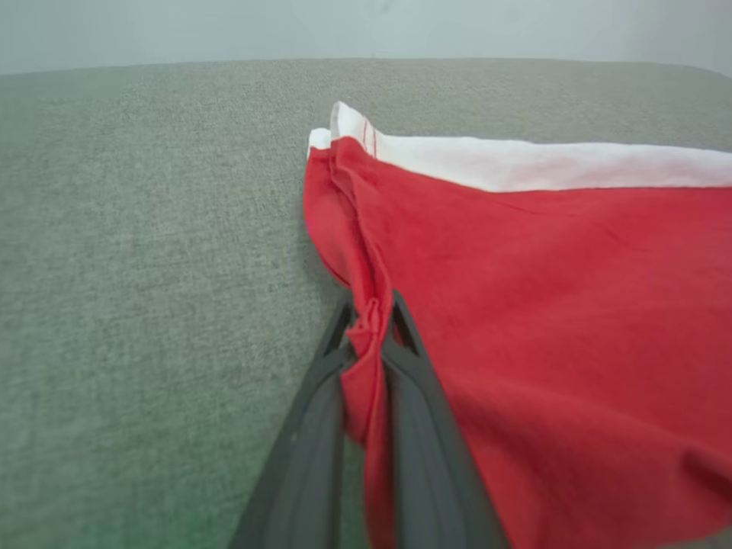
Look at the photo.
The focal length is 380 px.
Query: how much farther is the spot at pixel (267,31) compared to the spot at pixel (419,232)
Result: 21.7 centimetres
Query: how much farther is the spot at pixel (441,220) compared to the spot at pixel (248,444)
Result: 5.2 centimetres
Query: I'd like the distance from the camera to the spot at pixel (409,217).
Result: 13.9 centimetres
